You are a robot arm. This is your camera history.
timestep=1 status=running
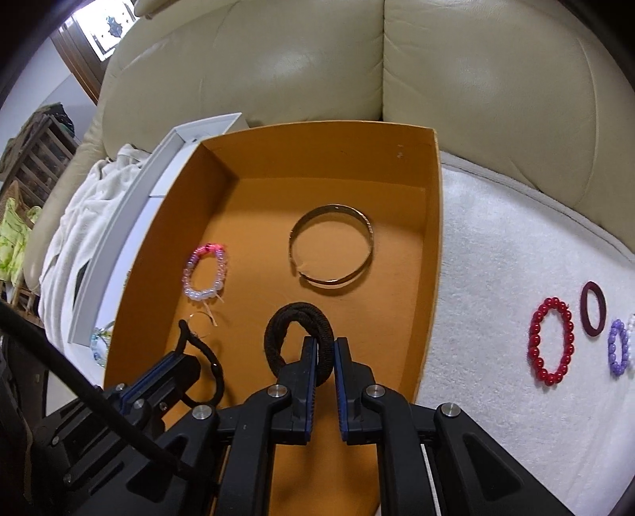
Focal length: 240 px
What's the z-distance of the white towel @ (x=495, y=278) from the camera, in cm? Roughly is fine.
About 15 centimetres
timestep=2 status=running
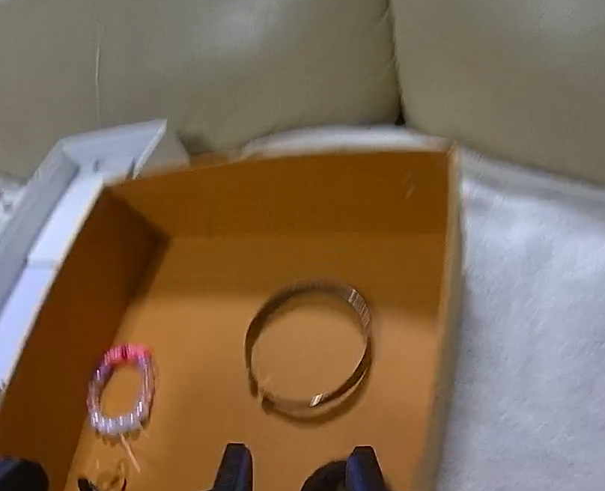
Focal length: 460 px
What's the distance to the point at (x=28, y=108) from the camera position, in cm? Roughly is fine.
About 42 centimetres
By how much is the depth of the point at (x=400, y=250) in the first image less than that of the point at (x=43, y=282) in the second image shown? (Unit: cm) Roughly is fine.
16 centimetres
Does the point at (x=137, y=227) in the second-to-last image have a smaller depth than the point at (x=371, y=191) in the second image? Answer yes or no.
No
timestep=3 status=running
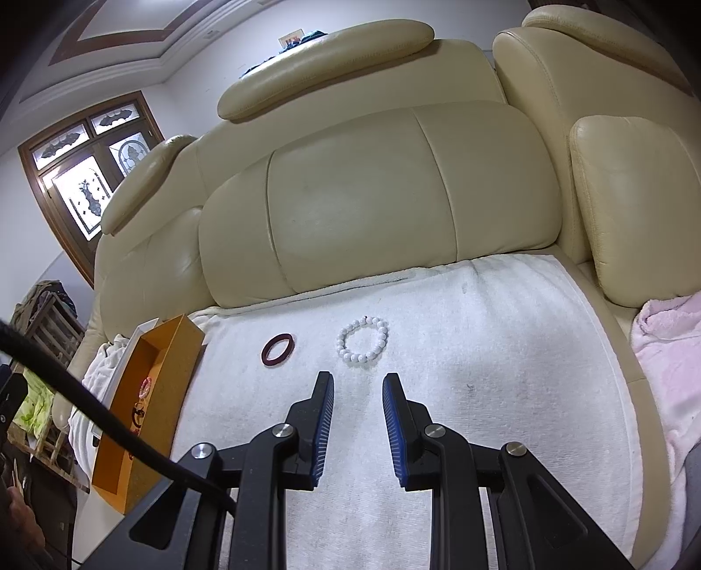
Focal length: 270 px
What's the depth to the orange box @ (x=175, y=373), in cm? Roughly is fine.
About 36 centimetres
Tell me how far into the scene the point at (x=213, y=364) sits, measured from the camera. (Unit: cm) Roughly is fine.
About 40 centimetres
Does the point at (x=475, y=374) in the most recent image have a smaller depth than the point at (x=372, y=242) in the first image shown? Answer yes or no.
No
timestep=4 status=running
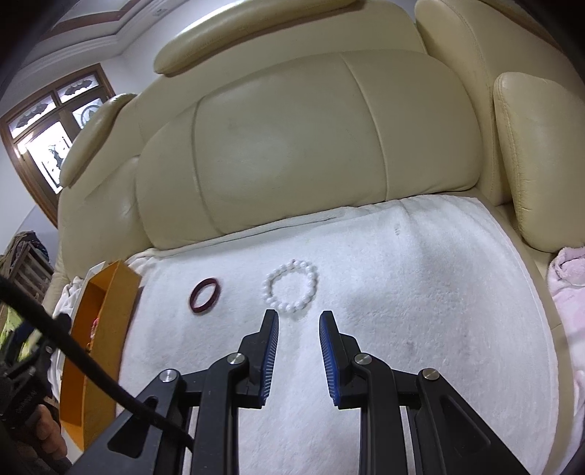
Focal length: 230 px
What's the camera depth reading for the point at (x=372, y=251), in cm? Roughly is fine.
About 25 centimetres
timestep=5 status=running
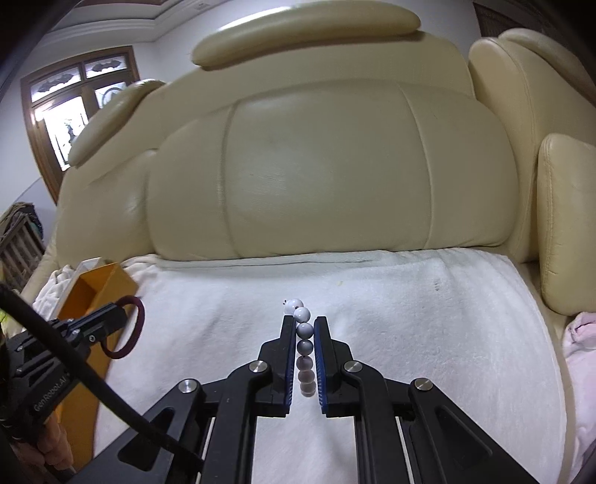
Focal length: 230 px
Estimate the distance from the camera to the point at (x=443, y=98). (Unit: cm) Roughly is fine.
About 24 centimetres
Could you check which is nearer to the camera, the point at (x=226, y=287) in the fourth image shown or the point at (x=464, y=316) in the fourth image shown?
The point at (x=464, y=316) in the fourth image shown
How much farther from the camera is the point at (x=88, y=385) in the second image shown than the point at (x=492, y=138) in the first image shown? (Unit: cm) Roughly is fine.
7 centimetres
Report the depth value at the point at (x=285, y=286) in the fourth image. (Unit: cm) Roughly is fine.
About 26 centimetres
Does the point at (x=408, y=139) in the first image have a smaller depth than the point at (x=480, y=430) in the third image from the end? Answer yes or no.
Yes
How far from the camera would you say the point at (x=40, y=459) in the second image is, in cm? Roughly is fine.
About 20 centimetres
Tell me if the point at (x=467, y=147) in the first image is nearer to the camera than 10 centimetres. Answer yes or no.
No
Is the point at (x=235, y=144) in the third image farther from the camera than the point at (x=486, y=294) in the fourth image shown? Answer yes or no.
Yes
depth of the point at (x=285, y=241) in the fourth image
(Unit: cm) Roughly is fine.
About 31 centimetres
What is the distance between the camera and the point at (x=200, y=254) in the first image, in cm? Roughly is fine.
About 20 centimetres
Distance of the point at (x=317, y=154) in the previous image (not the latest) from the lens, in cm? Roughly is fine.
About 28 centimetres
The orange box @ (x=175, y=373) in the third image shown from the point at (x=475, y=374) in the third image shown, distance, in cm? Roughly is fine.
About 43 centimetres
